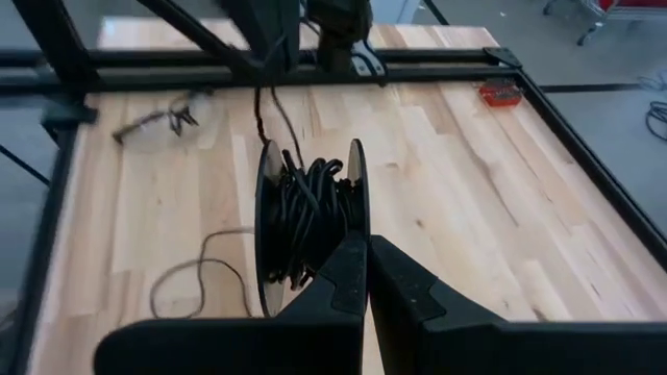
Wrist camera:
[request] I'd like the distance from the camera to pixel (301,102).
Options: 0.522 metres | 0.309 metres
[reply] 0.522 metres
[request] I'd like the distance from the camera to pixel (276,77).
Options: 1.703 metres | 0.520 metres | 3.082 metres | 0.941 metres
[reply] 0.520 metres
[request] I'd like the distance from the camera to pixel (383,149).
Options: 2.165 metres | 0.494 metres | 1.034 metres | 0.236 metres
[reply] 0.494 metres
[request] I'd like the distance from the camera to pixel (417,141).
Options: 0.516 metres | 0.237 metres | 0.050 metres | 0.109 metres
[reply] 0.516 metres
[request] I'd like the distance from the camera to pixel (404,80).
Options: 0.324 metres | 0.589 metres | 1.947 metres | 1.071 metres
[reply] 0.589 metres
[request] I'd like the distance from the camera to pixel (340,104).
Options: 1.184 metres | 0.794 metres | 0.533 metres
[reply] 0.533 metres
